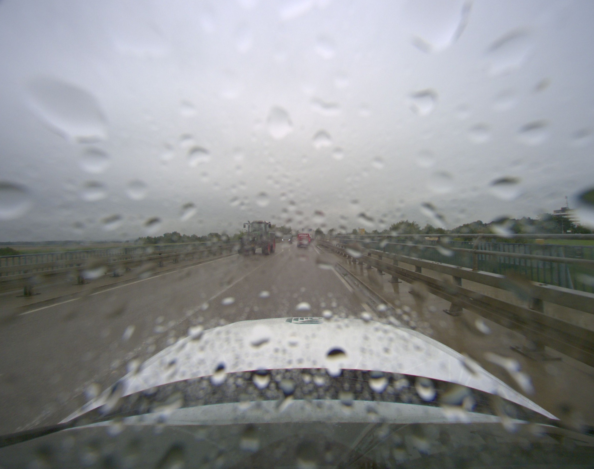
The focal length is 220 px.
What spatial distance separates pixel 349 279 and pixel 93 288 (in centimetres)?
781

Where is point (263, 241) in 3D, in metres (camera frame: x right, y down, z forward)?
(-3.31, 0.74, 19.80)

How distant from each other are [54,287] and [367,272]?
32.1 ft

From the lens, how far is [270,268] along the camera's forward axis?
995cm

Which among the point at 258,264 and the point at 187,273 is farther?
the point at 258,264

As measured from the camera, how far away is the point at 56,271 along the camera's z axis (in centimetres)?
620

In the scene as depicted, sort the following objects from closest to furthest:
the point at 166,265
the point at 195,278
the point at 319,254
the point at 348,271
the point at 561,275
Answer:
the point at 561,275, the point at 195,278, the point at 348,271, the point at 166,265, the point at 319,254

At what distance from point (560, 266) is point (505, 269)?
1.21 metres

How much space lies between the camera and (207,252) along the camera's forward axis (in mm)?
15759

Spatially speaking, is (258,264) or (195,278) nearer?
(195,278)

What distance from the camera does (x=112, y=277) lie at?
8054 millimetres

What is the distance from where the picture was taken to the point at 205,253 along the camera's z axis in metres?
15.5

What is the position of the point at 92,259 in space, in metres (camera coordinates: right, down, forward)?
(-7.08, 0.89, 7.54)

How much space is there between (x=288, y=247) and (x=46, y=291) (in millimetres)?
24049

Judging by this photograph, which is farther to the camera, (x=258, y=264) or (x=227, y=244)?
(x=227, y=244)

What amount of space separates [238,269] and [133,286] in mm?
3815

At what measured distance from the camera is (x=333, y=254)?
1632cm

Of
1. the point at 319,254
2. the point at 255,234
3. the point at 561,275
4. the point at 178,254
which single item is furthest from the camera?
the point at 255,234

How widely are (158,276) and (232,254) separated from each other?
9.61m

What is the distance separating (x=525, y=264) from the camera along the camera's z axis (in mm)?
5277

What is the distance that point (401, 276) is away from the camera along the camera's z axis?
5437 mm

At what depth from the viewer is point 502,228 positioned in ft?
161

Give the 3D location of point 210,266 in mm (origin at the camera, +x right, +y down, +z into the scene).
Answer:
(-4478, 1636, 11004)
